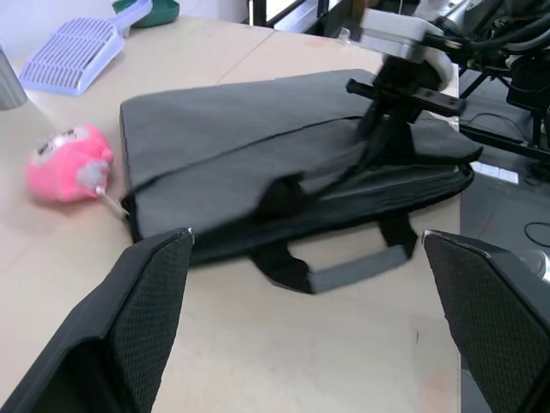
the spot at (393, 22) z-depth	0.262 meters.
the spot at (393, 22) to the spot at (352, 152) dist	0.116 meters.
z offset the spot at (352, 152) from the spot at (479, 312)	0.259 meters.
